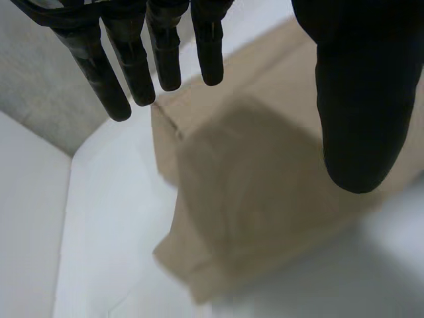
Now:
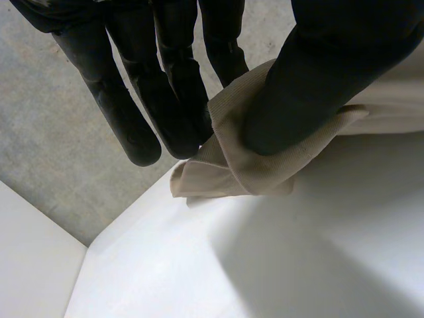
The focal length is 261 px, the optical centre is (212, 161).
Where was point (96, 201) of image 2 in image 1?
[75, 109]
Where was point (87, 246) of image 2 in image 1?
[71, 156]
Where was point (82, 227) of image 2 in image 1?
[62, 137]
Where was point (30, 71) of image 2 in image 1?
out of view
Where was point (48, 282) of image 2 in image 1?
[41, 187]
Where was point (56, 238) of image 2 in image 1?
[37, 147]
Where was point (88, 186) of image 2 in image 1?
[64, 92]
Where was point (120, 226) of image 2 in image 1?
[107, 134]
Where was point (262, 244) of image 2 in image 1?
[280, 129]
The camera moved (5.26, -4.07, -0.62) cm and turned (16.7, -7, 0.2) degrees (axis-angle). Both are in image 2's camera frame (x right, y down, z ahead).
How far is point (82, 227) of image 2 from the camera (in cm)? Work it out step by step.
In image 1: (62, 137)
Lens distortion: small
With the camera's turn undone = (62, 137) rotated by (-16.7, 7, -0.2) degrees = (100, 214)
Shift in x = 100 - 82 = 18 px
Pixels from centre = 100 - 212 = -112 px
Depth = (focal length * move right - pixels from centre * move ahead) / shift = (261 * 5.26 - (-112) * (-0.62)) / 18 = (1372.86 - 69.44) / 18 = 1303.42 / 18 = 72.4 cm
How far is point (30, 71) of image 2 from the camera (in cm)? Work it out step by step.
In image 1: out of view, so can't triangulate
Estimated depth ≈ 60.7 cm
